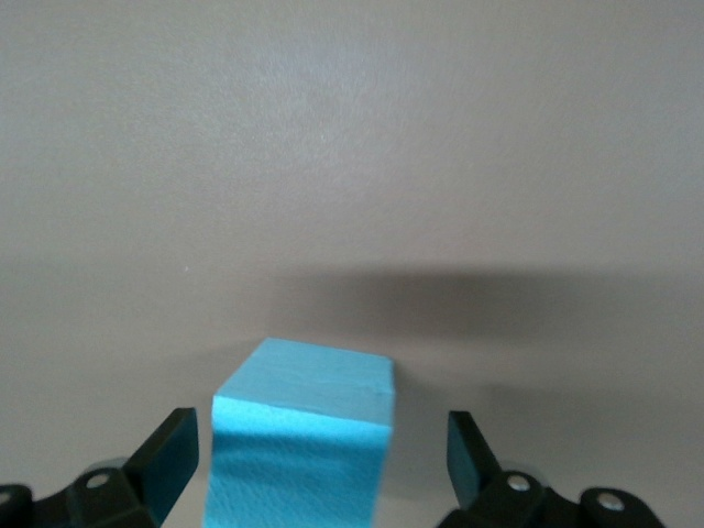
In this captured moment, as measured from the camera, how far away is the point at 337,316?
0.200 meters

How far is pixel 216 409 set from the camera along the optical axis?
0.139m

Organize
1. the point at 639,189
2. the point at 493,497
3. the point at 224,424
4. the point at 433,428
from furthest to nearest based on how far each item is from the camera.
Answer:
the point at 433,428 > the point at 639,189 > the point at 224,424 > the point at 493,497

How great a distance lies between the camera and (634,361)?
189 millimetres

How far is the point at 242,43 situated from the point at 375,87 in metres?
0.062

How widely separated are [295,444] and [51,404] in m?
0.164

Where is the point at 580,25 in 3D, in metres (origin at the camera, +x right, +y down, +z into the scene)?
(0.092, -0.098, 0.172)

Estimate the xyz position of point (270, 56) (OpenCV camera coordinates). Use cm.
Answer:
(-3.7, -9.2, 18.6)

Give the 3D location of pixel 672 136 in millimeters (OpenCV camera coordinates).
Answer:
(132, -53, 175)

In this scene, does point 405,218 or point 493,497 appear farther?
point 405,218

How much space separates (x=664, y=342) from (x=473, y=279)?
0.088 metres

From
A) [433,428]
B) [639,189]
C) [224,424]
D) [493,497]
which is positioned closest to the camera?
[493,497]

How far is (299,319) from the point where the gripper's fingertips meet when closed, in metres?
0.054

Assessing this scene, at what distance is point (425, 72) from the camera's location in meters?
0.181

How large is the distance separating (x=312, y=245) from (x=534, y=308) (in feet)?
0.341

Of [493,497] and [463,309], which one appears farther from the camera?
[463,309]

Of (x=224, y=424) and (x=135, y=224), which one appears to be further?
(x=135, y=224)

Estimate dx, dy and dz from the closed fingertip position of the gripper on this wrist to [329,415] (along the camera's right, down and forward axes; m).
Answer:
(0.003, -0.011, -0.026)

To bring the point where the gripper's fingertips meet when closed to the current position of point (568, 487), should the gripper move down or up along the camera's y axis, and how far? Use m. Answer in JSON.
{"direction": "down", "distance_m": 0.046}

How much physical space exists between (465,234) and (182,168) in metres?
0.133

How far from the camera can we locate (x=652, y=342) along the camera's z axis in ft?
0.612

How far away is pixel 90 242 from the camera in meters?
0.207

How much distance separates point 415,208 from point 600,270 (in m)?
0.085

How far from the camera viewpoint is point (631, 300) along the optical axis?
185 mm

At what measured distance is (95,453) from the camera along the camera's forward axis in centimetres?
22.3

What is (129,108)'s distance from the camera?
195mm

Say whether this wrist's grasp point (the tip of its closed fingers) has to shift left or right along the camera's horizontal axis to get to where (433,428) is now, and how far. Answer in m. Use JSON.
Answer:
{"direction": "right", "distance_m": 0.049}
